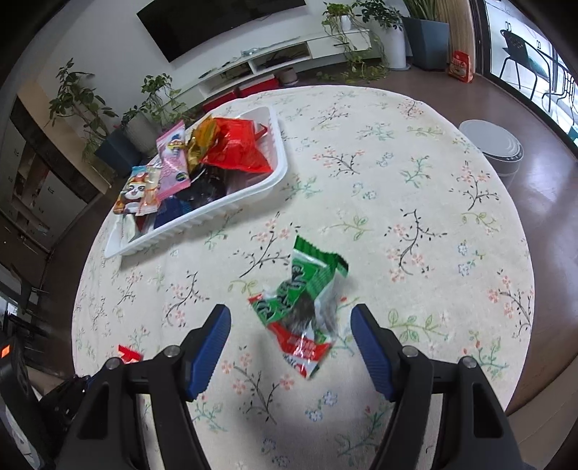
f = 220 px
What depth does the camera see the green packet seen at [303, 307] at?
12.8 cm.
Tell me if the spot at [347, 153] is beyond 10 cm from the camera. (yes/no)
Yes
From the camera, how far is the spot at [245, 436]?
Approximately 11.1 cm.
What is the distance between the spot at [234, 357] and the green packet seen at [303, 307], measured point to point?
~6.8 cm
